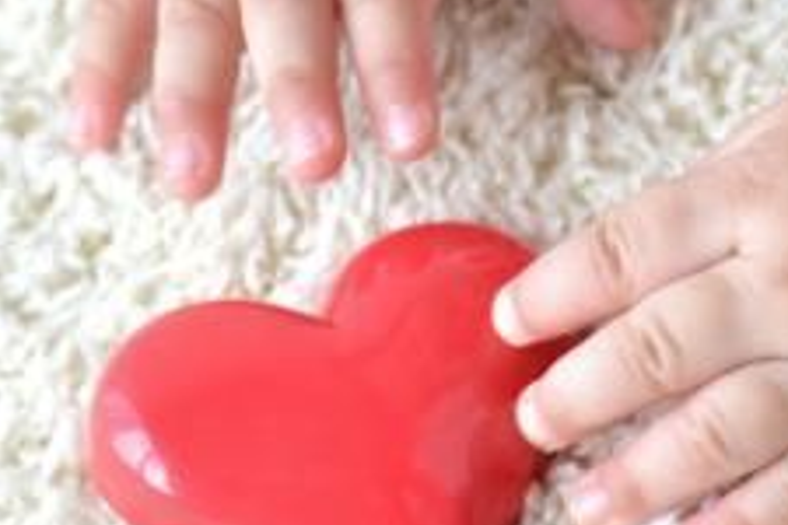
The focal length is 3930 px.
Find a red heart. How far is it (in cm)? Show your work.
Location: (334, 425)
Edges: (92, 474), (558, 351)
Size in the image = √((558 − 92)² + (474 − 351)²) = 482 px
True size ≈ 8.0 cm
Distance = focal length × true size / size in the image = 3930 × 8.0 / 482 = 65.2 cm
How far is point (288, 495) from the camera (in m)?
0.646
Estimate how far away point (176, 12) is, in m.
0.702
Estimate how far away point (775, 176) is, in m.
0.652
